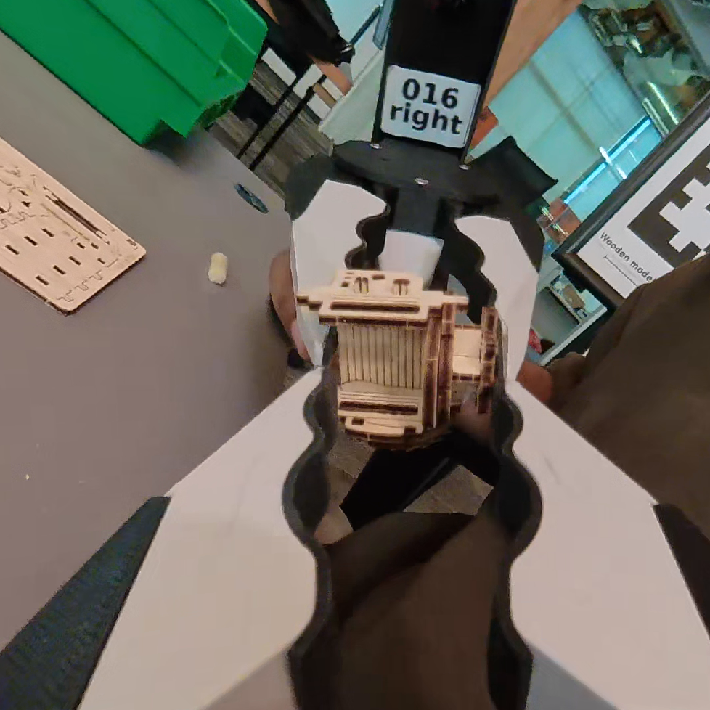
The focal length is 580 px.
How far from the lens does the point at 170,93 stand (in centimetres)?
42.6

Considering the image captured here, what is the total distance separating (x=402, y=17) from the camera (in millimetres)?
245

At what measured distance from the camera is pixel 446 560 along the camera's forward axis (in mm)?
237

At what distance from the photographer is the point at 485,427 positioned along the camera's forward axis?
1.243ft

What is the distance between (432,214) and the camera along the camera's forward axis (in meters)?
0.246

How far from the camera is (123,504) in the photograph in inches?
7.76

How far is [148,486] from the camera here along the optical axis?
8.27 inches

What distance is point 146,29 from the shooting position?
0.409m

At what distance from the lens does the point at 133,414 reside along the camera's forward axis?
23.4 centimetres
